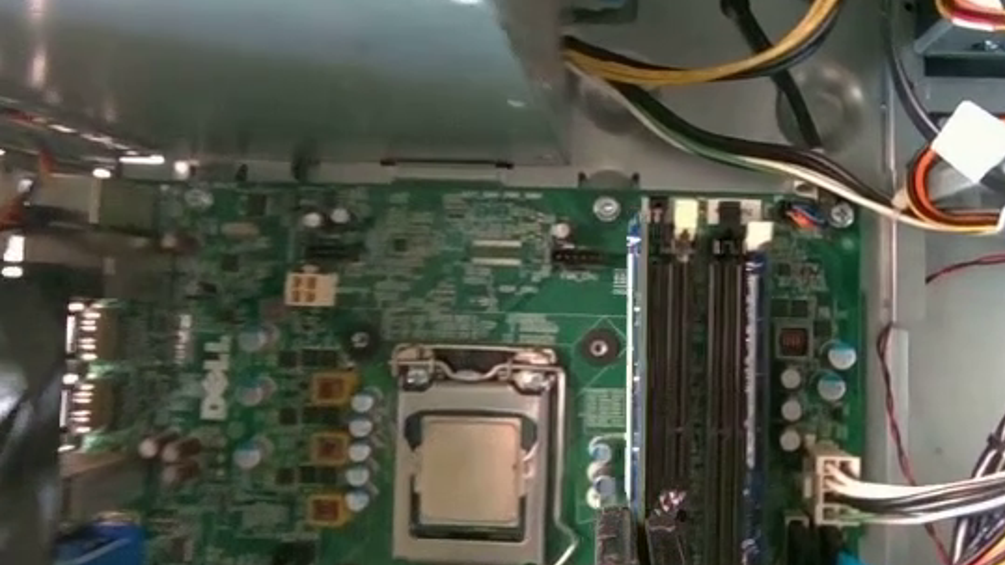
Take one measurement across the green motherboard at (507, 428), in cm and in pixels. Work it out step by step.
Real size ≈ 23.9 cm
Edge pixels: (84, 435), (862, 423)
Size in the image = sqrt((862 - 84)^2 + (435 - 423)^2) = 778 px
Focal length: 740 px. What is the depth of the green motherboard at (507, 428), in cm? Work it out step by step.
Depth = focal length * real size / size in the image = 740 * 23.9 / 778 = 22.7 cm
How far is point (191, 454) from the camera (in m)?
0.231
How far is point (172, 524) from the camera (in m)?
0.231
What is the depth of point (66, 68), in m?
0.150
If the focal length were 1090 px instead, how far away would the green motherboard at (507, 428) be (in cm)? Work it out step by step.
Depth = focal length * real size / size in the image = 1090 * 23.9 / 778 = 33.5 cm
